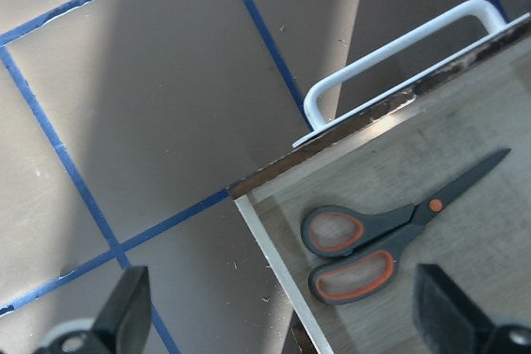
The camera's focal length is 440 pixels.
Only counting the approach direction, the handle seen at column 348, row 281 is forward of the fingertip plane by 18.1 cm.
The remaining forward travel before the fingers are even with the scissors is 19.3 cm.
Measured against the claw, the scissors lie right.
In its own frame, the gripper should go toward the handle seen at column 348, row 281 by 6.4 cm right and 9.6 cm down.
